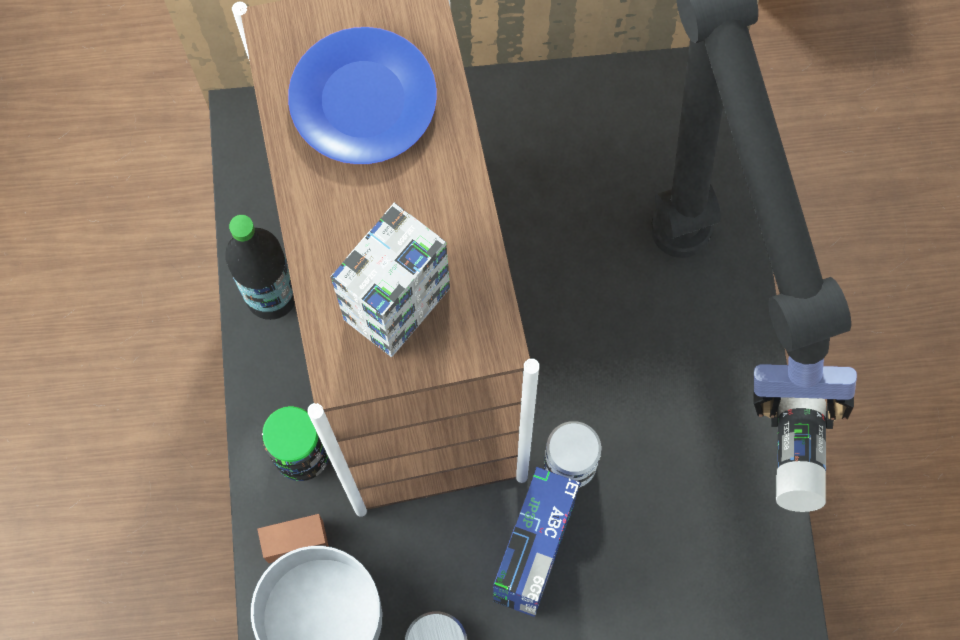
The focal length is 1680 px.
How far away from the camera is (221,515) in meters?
3.060

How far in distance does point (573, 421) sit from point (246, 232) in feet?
1.666

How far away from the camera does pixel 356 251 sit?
1626 mm

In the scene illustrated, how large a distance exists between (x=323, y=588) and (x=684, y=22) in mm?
928

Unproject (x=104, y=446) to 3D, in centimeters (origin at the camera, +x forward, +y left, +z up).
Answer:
(309.7, 69.4, -23.4)

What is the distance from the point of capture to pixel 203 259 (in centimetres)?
319.6

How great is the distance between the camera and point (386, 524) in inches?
91.93

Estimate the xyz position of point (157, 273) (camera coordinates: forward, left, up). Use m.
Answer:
(3.189, 0.614, 0.088)

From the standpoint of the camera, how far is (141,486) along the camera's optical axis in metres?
3.076

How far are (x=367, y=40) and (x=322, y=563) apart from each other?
80.5cm

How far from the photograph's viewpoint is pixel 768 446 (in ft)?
7.747

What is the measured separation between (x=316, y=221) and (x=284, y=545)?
0.634 m

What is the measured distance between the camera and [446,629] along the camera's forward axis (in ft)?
7.414

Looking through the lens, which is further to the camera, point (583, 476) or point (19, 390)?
point (19, 390)

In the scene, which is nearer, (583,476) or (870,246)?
(583,476)

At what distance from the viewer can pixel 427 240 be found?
1628 millimetres
